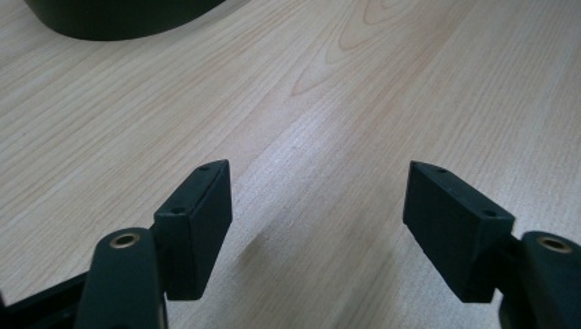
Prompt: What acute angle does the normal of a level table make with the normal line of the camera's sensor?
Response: 31 deg

